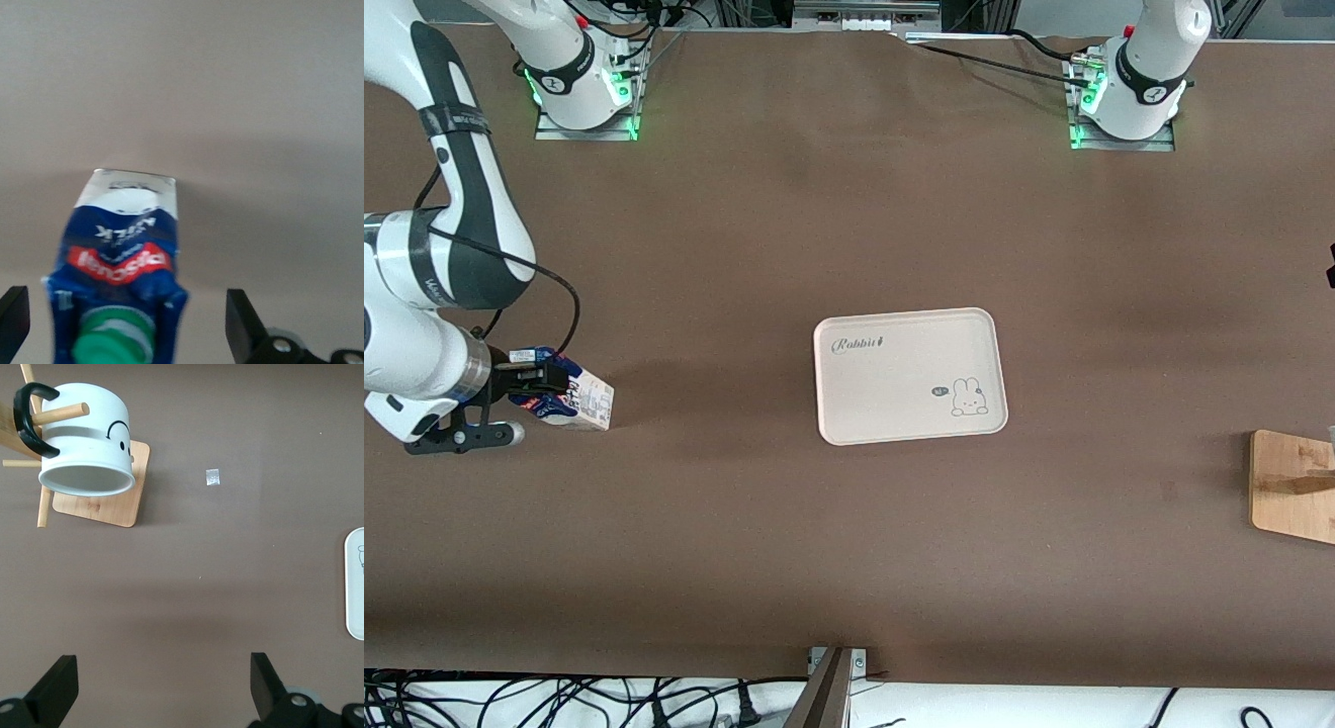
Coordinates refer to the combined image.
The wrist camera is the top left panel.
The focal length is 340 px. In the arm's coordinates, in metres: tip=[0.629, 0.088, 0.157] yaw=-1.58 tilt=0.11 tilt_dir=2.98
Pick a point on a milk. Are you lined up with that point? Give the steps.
Milk: at (120, 264)
Going straight down, the gripper lands at: (130, 296)
Error right in the picture ≈ -0.004 m
Error up in the picture ≈ 0.019 m
Picture right, in the arm's axes = (cos(yaw), sin(yaw)) = (cos(-1.58), sin(-1.58)) = (-0.009, -1.000)
Picture up, in the arm's axes = (-sin(yaw), cos(yaw)) = (1.000, -0.009)
Move = error right · picture right + error up · picture up = -0.004 · (-0.009, -1.000) + 0.019 · (1.000, -0.009) = (0.019, 0.004) m
Target = tip + move = (0.629, 0.088) + (0.019, 0.004) = (0.648, 0.092) m
Length of the move = √(0.019² + 0.004²) = 0.019 m
Lined up (within 0.02 m)? 0.019 < 0.02, so yes
